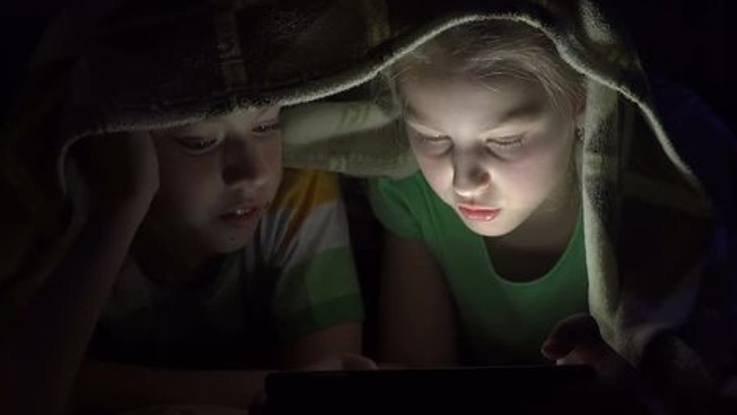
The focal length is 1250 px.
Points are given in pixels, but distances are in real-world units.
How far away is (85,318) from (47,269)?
58 mm

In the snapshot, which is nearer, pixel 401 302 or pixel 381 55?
pixel 381 55

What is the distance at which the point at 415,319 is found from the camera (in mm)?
1279

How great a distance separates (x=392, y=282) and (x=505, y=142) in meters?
0.26

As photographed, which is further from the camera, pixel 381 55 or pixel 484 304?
pixel 484 304

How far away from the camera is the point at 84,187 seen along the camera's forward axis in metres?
1.15

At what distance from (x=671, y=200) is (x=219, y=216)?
0.42 meters

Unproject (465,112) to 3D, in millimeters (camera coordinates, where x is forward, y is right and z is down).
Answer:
(1078, 84, -82)

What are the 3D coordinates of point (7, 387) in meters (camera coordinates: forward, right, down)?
(1.11, -0.32, 0.16)

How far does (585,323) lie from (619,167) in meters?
0.15

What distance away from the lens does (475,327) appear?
4.25 ft

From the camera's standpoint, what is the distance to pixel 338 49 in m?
1.10

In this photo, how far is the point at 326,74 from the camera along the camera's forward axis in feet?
3.59

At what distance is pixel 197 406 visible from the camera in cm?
116

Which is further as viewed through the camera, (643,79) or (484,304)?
(484,304)

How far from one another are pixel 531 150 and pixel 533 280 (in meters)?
0.20

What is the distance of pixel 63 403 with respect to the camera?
3.66 feet

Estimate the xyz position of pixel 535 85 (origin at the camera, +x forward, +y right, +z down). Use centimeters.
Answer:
(110, 15, -11)

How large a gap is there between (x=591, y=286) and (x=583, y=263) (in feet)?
0.28

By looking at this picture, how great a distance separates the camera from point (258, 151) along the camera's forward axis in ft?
3.81

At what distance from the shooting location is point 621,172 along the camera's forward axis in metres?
1.14
